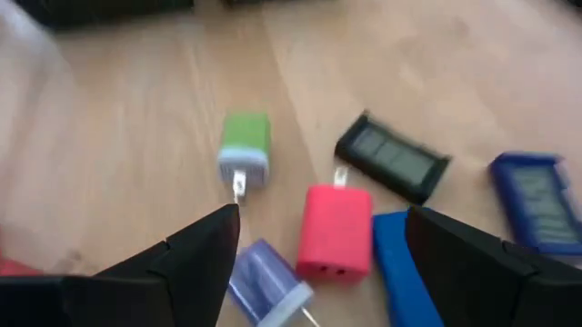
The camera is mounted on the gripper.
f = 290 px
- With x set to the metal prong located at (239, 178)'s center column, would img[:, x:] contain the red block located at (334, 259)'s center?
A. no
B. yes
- B.
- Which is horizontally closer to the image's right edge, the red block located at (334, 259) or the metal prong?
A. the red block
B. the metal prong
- A.
